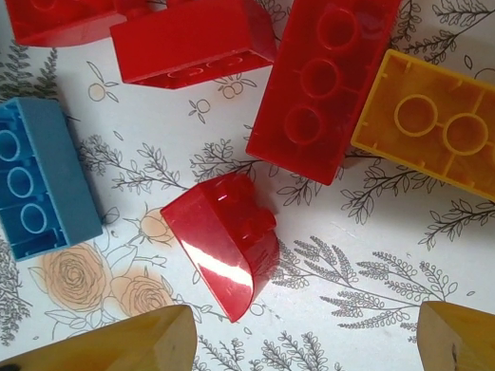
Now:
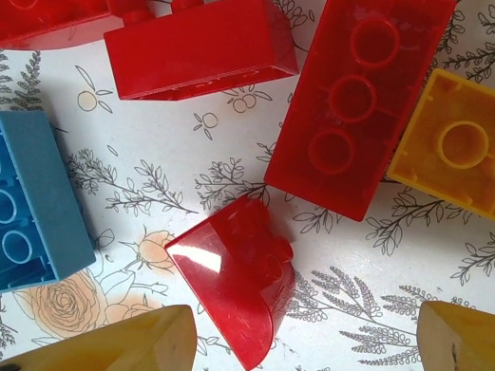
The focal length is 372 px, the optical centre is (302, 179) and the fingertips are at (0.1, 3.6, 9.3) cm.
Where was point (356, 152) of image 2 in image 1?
[325, 124]
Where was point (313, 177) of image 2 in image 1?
[288, 148]
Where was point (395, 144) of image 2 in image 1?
[357, 116]
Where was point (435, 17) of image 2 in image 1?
[387, 6]
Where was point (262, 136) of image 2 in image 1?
[248, 118]
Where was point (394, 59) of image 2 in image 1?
[354, 43]
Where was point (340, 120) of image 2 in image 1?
[310, 97]
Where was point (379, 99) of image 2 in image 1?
[342, 78]
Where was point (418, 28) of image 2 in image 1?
[374, 17]
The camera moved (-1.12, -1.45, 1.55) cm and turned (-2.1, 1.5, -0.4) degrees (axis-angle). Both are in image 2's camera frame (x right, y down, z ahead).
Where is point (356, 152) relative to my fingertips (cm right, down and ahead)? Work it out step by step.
In image 1: (325, 124)
Lens distortion: small
Corrected for the turn = (325, 124) rotated by (2.1, -1.5, 0.4) degrees = (316, 110)
Shift in y = 110 - 152 = -42 px
Pixels from centre = 110 - 179 = -69 px
Depth = (focal length * move down - pixels from centre * move ahead) / shift = (372 * (-1.45) - (-69) * 1.55) / (-42) = (-539.4 - (-106.95)) / (-42) = -432.45 / (-42) = 10.3 cm
Right of the camera = (x - centre x) * depth / focal length = (356 - 302) * 10.3 / 372 = 1.5 cm
Down from the camera = (y - centre y) * depth / focal length = (152 - 179) * 10.3 / 372 = -0.7 cm
Offset = (right, down, depth) - fingertips = (1.5, -0.7, 10.3) - (0.1, 3.6, 9.3) = (1.4, -4.3, 1.0) cm
Between the fingers? no
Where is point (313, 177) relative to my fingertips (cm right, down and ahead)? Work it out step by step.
In image 1: (288, 148)
Lens distortion: small
Corrected for the turn = (288, 148) rotated by (2.1, -1.5, 0.4) degrees = (278, 134)
Shift in y = 134 - 177 = -43 px
Pixels from centre = 134 - 179 = -45 px
Depth = (focal length * move down - pixels from centre * move ahead) / shift = (372 * (-1.45) - (-45) * 1.55) / (-43) = (-539.4 - (-69.75)) / (-43) = -469.65 / (-43) = 10.9 cm
Right of the camera = (x - centre x) * depth / focal length = (313 - 302) * 10.9 / 372 = 0.3 cm
Down from the camera = (y - centre y) * depth / focal length = (177 - 179) * 10.9 / 372 = -0.1 cm
Offset = (right, down, depth) - fingertips = (0.3, -0.1, 10.9) - (0.1, 3.6, 9.3) = (0.2, -3.7, 1.6) cm
Between the fingers? no
